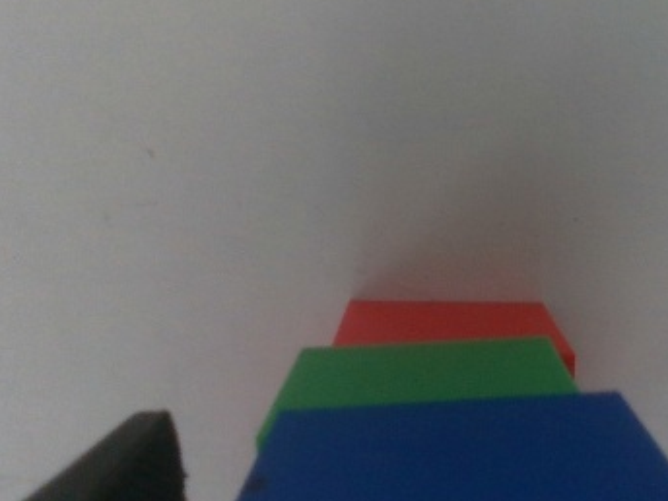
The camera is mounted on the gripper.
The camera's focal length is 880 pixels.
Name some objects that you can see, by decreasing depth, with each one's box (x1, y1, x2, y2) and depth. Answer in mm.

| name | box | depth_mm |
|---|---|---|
| red block | [334, 299, 575, 375] | 205 |
| green block | [256, 338, 577, 447] | 170 |

